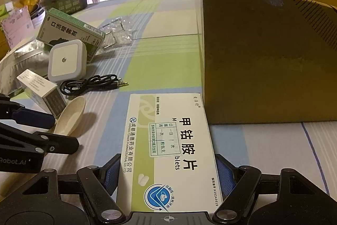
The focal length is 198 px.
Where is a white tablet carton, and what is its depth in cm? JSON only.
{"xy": [169, 152], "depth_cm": 12.9}
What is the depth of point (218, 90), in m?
0.167
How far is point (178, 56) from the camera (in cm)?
30.8
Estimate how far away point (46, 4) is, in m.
0.563
